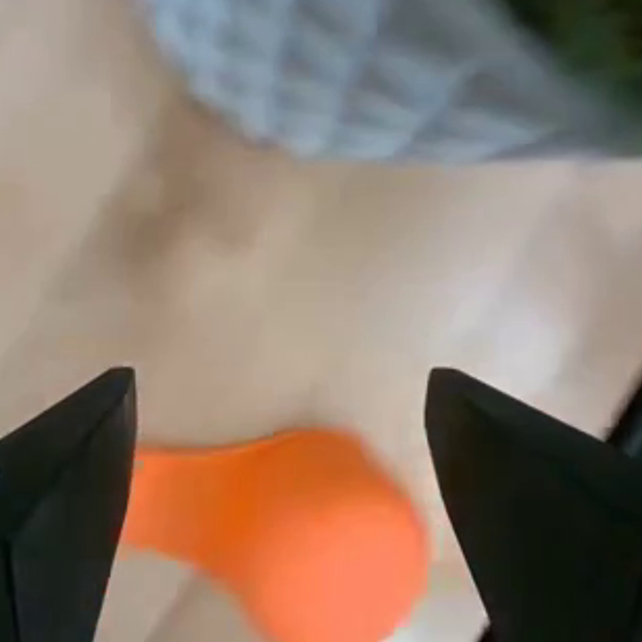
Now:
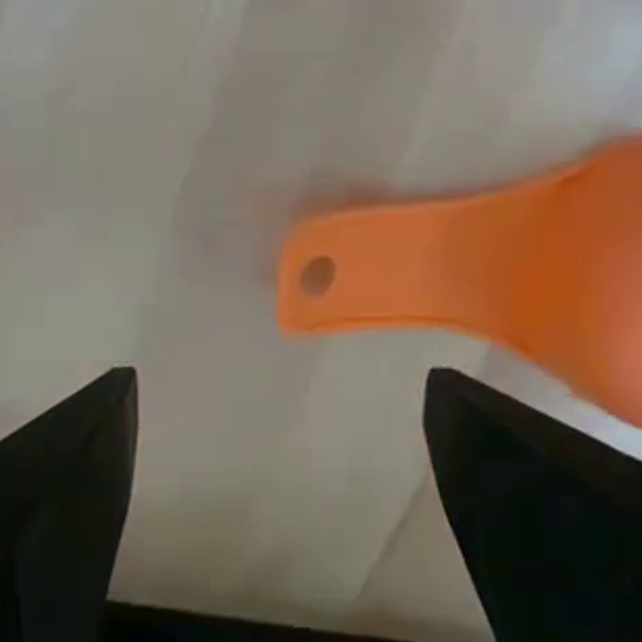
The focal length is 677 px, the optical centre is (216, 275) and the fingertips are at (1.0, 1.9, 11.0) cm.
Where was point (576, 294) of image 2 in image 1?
[249, 543]
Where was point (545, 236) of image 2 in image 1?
[238, 492]
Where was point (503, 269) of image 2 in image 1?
[209, 513]
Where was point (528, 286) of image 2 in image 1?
[223, 530]
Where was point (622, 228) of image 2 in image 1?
[282, 498]
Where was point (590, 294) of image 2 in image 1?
[257, 545]
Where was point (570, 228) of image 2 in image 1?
[253, 490]
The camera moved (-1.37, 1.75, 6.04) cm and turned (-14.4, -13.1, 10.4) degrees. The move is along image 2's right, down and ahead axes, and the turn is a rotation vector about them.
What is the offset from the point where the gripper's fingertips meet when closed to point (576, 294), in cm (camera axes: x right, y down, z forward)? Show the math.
In image 1: (249, 543)
Lens distortion: small
With the camera's turn undone = (249, 543) rotated by (14.4, 13.1, -10.4) degrees = (434, 344)
Shift in x = 434 − 576 = -142 px
Pixels from centre = 434 − 216 = 218 px
Depth = (focal length × move right − pixels from centre × move ahead) ÷ shift = (677 × (-1.37) − 218 × 6.04) ÷ (-142) = (-927.49 − 1316.72) ÷ (-142) = -2244.21 ÷ (-142) = 15.8 cm
Right of the camera = (x − centre x) × depth ÷ focal length = (576 − 216) × 15.8 ÷ 677 = 8.4 cm
Down from the camera = (y − centre y) × depth ÷ focal length = (294 − 275) × 15.8 ÷ 677 = 0.4 cm
Offset = (right, down, depth) − fingertips = (8.4, 0.4, 15.8) − (1.0, 1.9, 11.0) = (7.4, -1.5, 4.8) cm
Would the fingertips close on that exact spot? no
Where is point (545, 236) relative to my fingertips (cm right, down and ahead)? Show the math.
In image 1: (238, 492)
Lens distortion: small
With the camera's turn undone = (238, 492) rotated by (14.4, 13.1, -10.4) degrees = (416, 298)
Shift in x = 416 − 545 = -129 px
Pixels from centre = 416 − 216 = 200 px
Depth = (focal length × move right − pixels from centre × move ahead) ÷ shift = (677 × (-1.37) − 200 × 6.04) ÷ (-129) = (-927.49 − 1208) ÷ (-129) = -2135.49 ÷ (-129) = 16.6 cm
Right of the camera = (x − centre x) × depth ÷ focal length = (545 − 216) × 16.6 ÷ 677 = 8.1 cm
Down from the camera = (y − centre y) × depth ÷ focal length = (236 − 275) × 16.6 ÷ 677 = -1.0 cm
Offset = (right, down, depth) − fingertips = (8.1, -1.0, 16.6) − (1.0, 1.9, 11.0) = (7.1, -2.9, 5.6) cm
Would the fingertips close on that exact spot? no
